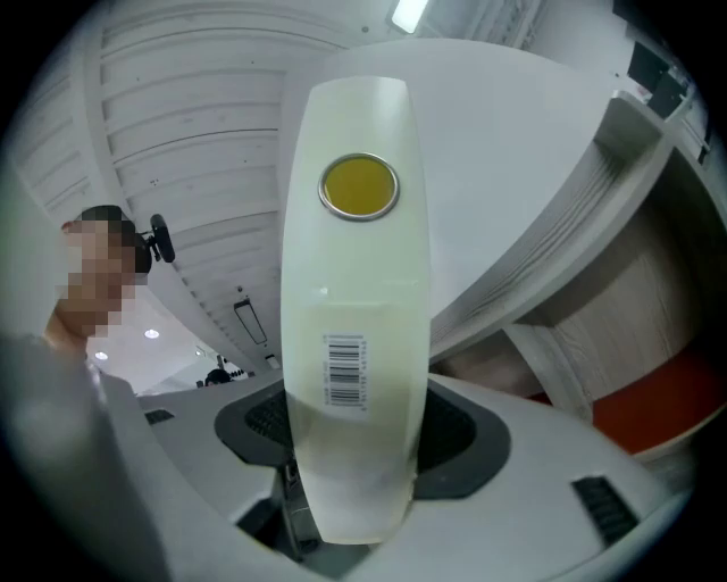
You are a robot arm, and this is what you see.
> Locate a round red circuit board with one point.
I can't spot any round red circuit board.
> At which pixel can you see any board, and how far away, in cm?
(x=358, y=284), 8.2 centimetres
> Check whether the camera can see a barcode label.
Yes
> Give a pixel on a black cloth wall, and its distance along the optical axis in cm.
I don't see the black cloth wall anywhere in the frame.
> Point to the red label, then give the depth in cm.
I can't find the red label in this picture.
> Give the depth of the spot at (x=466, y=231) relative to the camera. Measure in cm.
Approximately 24.8 centimetres
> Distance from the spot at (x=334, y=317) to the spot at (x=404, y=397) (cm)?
Approximately 5.5 centimetres
